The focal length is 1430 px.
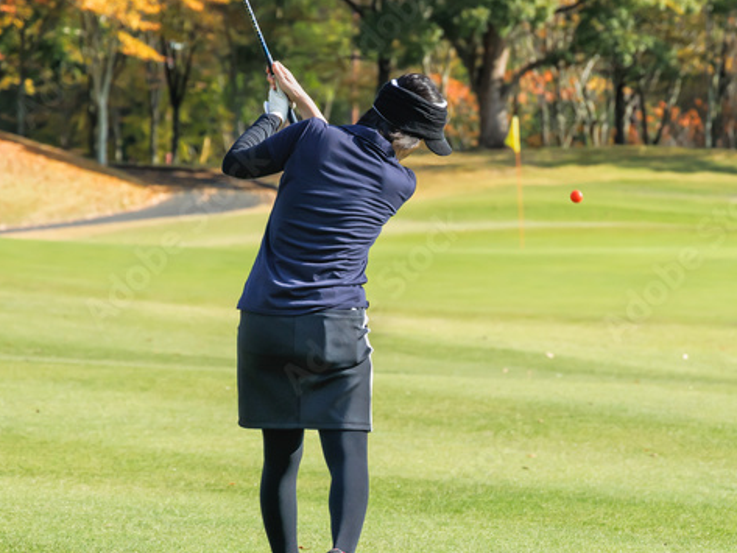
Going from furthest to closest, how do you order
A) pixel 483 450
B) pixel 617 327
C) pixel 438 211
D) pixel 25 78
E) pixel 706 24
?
1. pixel 25 78
2. pixel 706 24
3. pixel 438 211
4. pixel 617 327
5. pixel 483 450

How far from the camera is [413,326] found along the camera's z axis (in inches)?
738

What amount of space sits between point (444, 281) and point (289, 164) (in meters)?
19.3

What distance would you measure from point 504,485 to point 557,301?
553 inches

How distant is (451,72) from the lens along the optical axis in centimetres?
6321

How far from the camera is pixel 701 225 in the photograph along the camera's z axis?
131ft

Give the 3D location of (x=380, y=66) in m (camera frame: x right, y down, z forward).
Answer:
(0.46, -7.34, 50.20)

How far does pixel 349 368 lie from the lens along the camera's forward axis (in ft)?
17.8

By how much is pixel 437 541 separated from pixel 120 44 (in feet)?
140

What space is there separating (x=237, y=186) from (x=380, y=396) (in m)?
38.0

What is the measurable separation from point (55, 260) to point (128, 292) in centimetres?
420

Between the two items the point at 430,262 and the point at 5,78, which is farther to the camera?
the point at 5,78

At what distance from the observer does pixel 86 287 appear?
22.9 m

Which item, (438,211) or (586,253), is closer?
(586,253)

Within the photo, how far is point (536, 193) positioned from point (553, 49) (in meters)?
12.6

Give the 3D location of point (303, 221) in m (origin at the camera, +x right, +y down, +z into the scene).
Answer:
(-0.24, -0.20, 5.42)

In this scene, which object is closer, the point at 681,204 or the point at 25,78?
the point at 681,204

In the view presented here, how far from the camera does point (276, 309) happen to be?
17.6 ft

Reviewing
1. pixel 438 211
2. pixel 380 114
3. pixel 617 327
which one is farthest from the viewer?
pixel 438 211

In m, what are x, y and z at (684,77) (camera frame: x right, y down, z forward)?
(13.58, -8.60, 60.52)

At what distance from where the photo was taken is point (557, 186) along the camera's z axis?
1811 inches

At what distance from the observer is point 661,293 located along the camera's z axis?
74.0 ft

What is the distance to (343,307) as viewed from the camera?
17.7 feet
